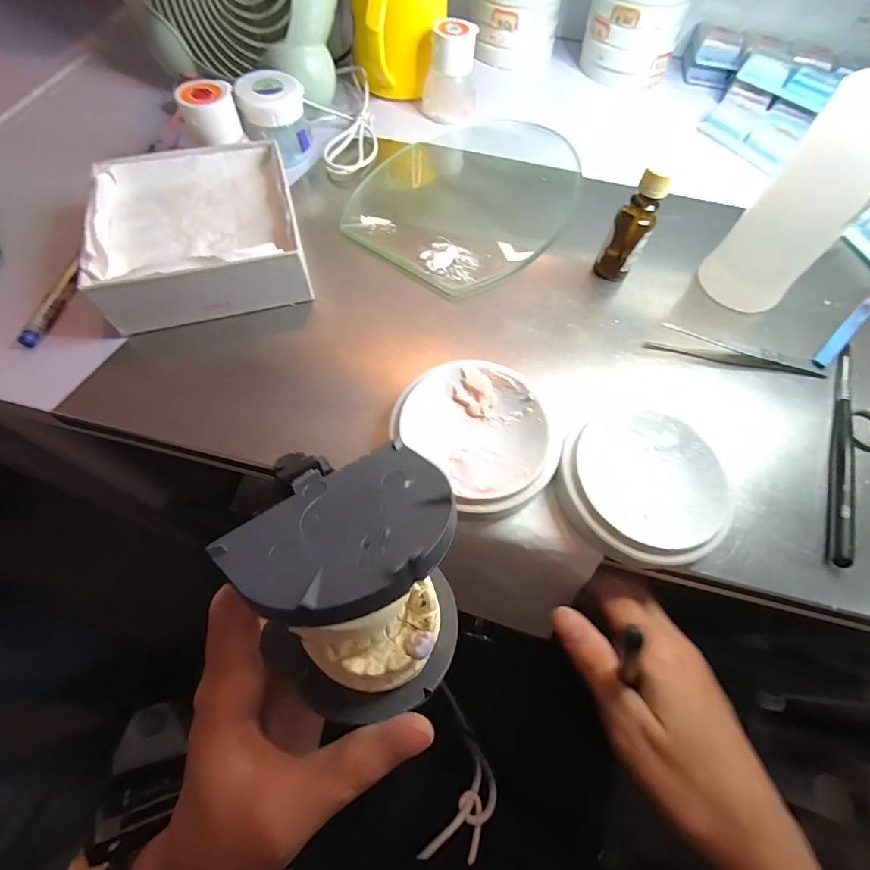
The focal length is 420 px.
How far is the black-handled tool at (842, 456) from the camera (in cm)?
25.7
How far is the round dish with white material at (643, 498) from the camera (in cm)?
23.2
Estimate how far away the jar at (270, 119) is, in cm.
34.3
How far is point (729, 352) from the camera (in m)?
0.28
